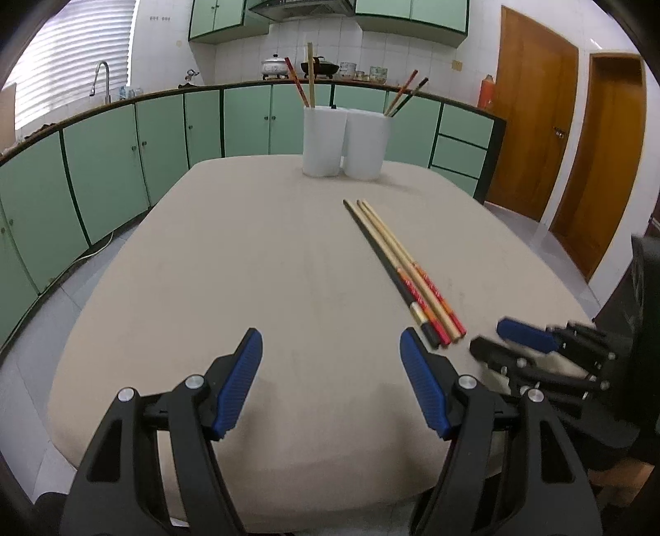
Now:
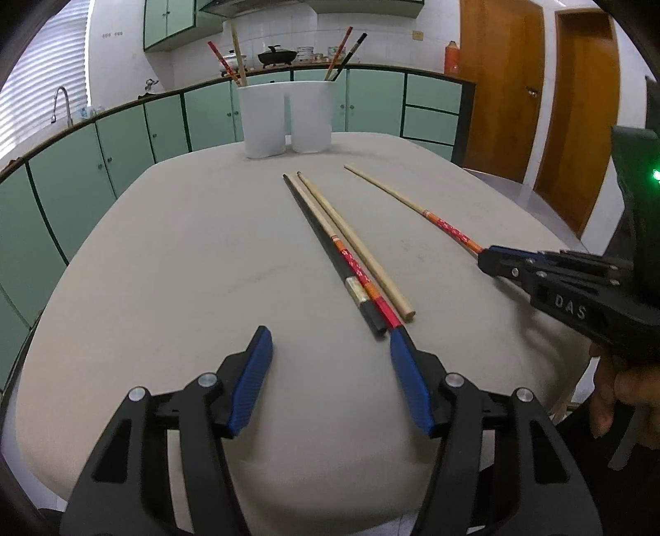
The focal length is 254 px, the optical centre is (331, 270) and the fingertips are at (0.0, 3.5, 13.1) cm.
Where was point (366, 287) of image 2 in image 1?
[425, 312]
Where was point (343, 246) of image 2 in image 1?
[406, 277]
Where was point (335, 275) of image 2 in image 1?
[400, 298]
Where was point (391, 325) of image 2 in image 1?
[443, 342]
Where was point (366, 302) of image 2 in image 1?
[426, 323]
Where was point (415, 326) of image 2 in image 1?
[457, 345]
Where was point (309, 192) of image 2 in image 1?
[371, 223]
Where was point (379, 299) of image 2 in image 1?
[434, 321]
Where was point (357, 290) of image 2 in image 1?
[419, 313]
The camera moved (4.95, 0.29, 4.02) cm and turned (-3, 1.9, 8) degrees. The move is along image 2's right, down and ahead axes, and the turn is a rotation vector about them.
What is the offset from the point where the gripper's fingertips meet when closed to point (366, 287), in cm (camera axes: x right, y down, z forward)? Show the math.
Match in image 1: (425, 312)
Lens distortion: too large to triangulate
Estimated depth ≈ 14.5 cm
Right of the camera = (x - centre x) * depth / focal length = (366 - 331) * 14.5 / 254 = 2.0 cm
Down from the camera = (y - centre y) * depth / focal length = (287 - 270) * 14.5 / 254 = 1.0 cm
From the fingertips = (right, down, depth) - fingertips = (2.0, 1.0, 14.5) - (0.0, 3.5, 13.1) = (2.0, -2.5, 1.4) cm
Between the fingers? no
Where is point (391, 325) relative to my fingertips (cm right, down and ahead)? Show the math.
Match in image 1: (443, 342)
Lens distortion: too large to triangulate
Estimated depth ≈ 12.4 cm
Right of the camera = (x - centre x) * depth / focal length = (391 - 331) * 12.4 / 254 = 2.9 cm
Down from the camera = (y - centre y) * depth / focal length = (325 - 270) * 12.4 / 254 = 2.7 cm
From the fingertips = (right, down, depth) - fingertips = (2.9, 2.7, 12.4) - (0.0, 3.5, 13.1) = (2.9, -0.8, -0.7) cm
Between the fingers? maybe
